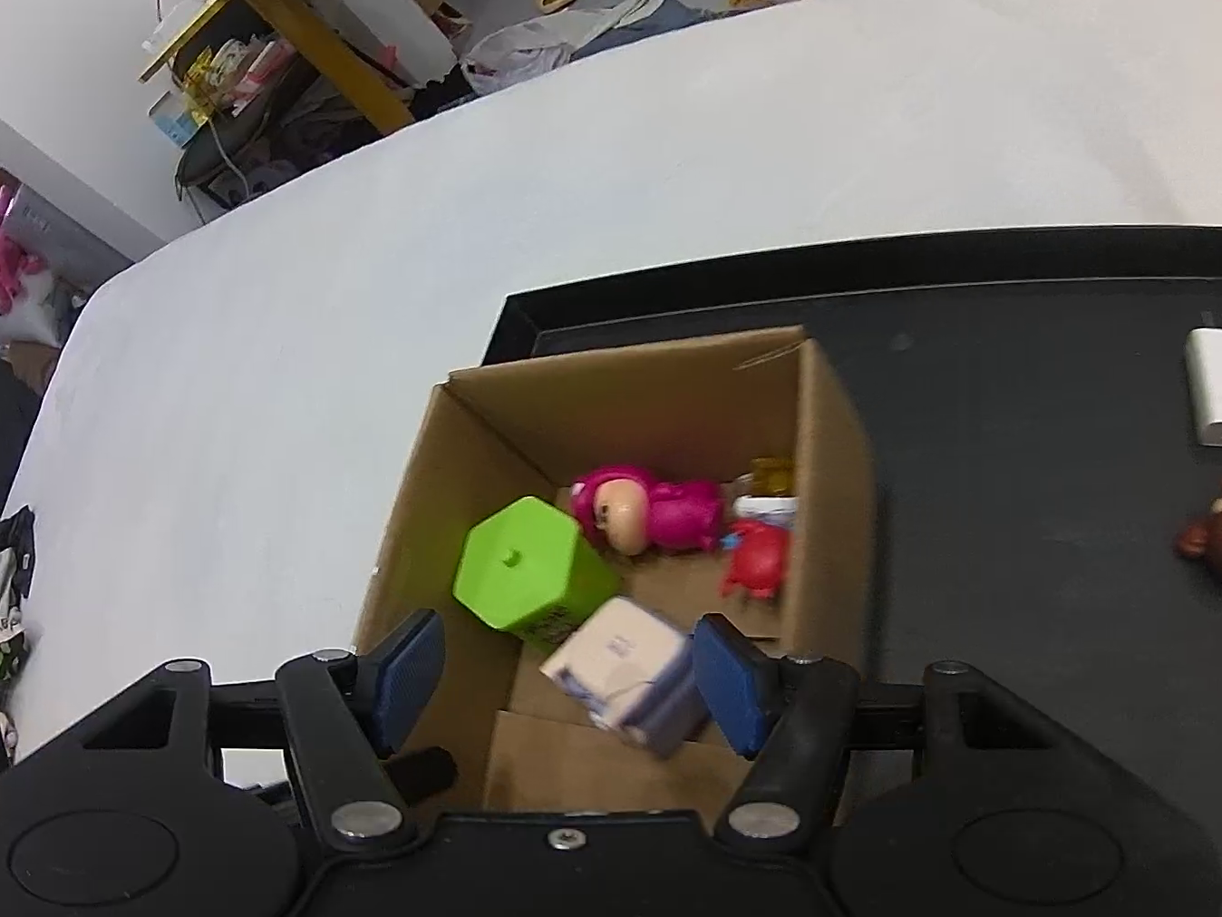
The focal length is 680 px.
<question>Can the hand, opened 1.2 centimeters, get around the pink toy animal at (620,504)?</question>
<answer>Nope</answer>
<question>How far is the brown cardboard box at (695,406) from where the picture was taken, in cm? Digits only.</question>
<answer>23.9</answer>
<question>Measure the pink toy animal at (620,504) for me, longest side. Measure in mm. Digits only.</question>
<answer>59</answer>
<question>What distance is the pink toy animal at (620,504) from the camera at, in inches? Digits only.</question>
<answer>10.2</answer>
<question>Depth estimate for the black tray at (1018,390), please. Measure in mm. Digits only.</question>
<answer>241</answer>
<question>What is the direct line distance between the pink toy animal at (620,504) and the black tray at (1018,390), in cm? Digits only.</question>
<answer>17.8</answer>
